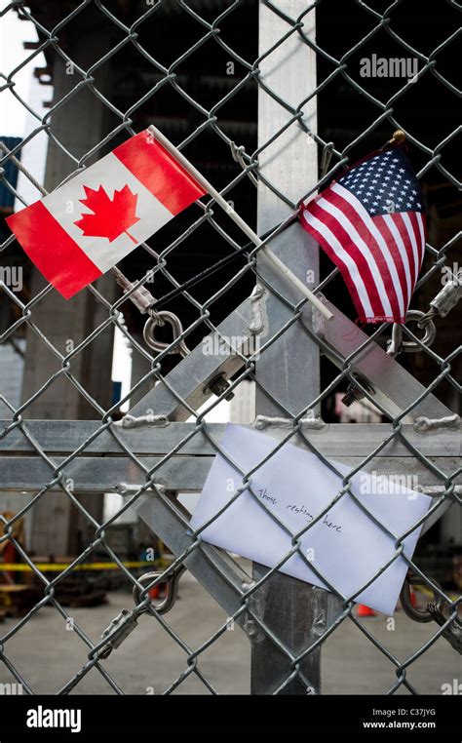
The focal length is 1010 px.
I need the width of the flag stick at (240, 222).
4 mm

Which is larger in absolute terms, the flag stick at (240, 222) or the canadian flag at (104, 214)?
the flag stick

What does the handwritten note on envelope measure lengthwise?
164 mm

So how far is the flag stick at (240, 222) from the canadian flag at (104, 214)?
111 mm

